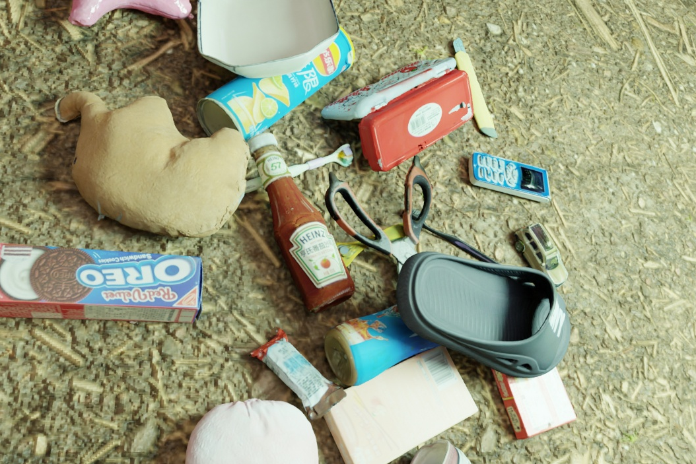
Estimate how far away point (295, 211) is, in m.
0.634
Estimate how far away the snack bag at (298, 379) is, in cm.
60.6
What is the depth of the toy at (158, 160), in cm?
62.4
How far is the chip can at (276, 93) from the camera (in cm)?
73.4
